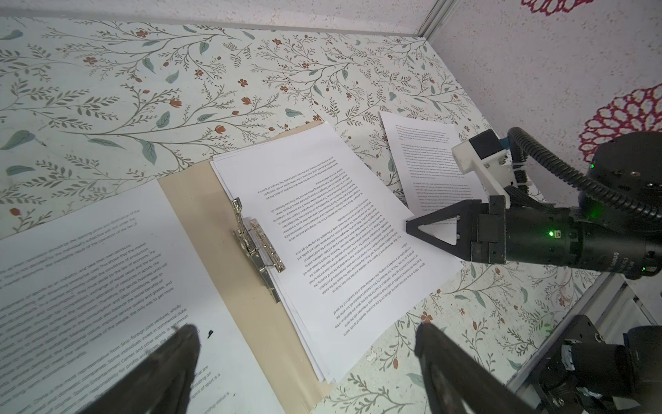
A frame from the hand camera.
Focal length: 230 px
Query: After turning the image 90 degrees clockwise, is the files below or above the folder?
Result: Below.
Query: With pixel x increasing to the right, is the folder's x-coordinate minus the image centre's x negative or positive?
Result: Negative.
